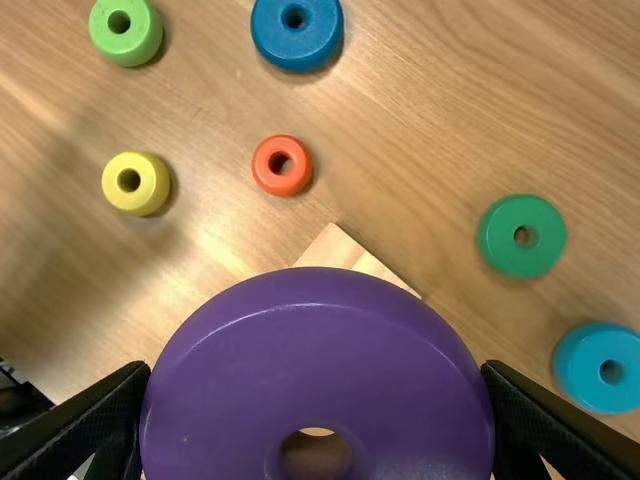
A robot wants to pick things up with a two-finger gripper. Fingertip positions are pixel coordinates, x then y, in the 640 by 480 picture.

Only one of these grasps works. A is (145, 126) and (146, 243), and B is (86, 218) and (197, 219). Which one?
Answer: A

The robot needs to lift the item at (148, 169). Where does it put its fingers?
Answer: [[131, 228], [153, 140]]

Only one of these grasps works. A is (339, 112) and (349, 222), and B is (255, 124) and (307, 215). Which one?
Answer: B

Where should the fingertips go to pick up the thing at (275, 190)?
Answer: [[251, 195], [317, 138]]

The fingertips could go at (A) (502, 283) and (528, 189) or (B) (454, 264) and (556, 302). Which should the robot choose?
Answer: A

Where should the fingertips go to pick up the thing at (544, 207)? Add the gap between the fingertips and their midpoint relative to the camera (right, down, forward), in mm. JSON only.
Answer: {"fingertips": [[514, 291], [515, 180]], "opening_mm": 79, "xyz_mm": [144, -4, 276]}

